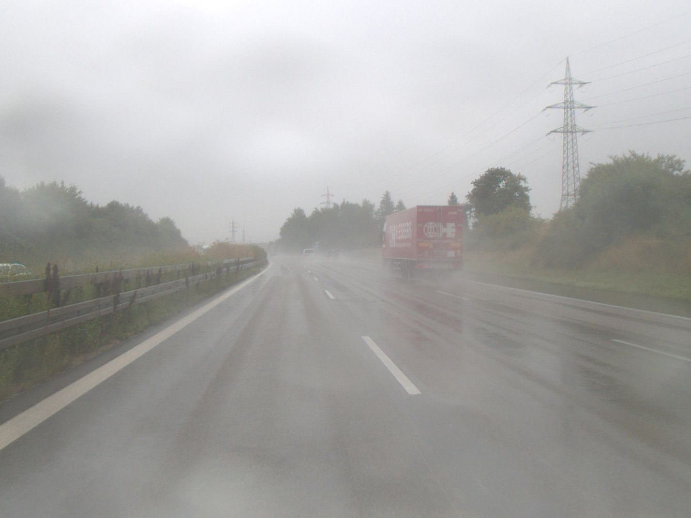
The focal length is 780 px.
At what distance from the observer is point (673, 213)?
4014 cm

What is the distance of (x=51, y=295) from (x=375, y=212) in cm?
3162

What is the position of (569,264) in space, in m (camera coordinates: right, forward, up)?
(13.45, 47.53, -0.30)

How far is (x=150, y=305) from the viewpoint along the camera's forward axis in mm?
17965

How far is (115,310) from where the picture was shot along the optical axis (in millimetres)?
14063

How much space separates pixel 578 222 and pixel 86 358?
39002 millimetres

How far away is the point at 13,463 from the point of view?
5.80 meters

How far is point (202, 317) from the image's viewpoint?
1881 centimetres

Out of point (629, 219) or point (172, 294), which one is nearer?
point (172, 294)

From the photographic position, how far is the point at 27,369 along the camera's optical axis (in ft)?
32.8

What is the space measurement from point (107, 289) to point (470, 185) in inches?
1215

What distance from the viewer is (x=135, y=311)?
15814mm

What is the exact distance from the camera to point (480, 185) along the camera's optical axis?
4250cm

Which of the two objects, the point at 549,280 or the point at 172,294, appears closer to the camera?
the point at 172,294

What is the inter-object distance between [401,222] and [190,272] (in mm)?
18927

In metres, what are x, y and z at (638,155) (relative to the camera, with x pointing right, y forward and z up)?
(18.70, 50.60, 6.30)

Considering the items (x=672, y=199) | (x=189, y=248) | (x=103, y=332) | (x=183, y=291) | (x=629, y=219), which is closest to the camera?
(x=103, y=332)

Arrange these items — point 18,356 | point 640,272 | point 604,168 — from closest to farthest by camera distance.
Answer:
point 18,356, point 640,272, point 604,168

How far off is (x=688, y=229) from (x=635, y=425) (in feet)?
110

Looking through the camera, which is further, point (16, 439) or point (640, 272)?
point (640, 272)

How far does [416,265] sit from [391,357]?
31416mm

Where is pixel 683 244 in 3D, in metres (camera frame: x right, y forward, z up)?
(15.38, 36.20, 0.66)

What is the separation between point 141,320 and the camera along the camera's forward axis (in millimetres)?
16007
